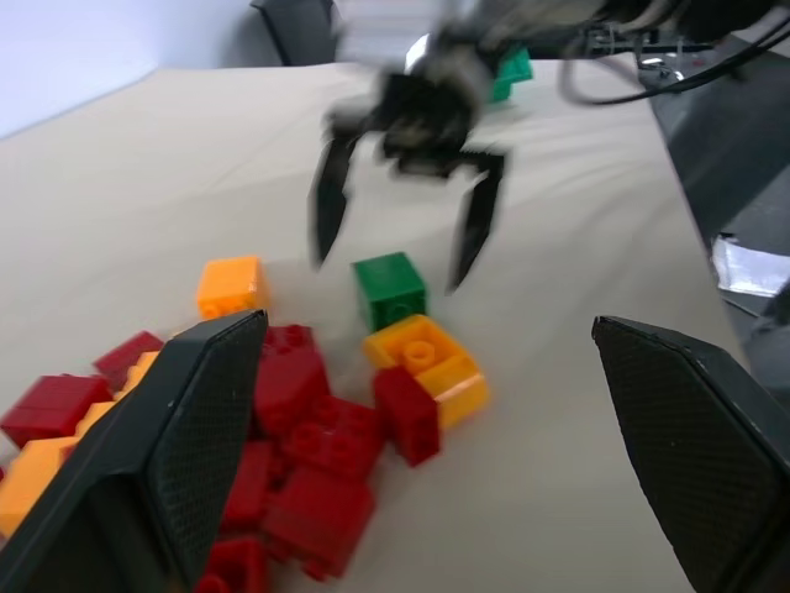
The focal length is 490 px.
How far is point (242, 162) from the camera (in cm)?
49.4
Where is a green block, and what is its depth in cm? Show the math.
Location: (393, 293)
Edges: (359, 299), (421, 278)
Apparent size = sqrt((421 - 359)^2 + (299 - 278)^2) = 65 px
Physical size: about 3.4 cm
Distance from the camera = focal length * physical size / apparent size = 490 * 3.4 / 65 = 25.6 cm
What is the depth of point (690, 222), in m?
0.329
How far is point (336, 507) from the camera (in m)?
0.167
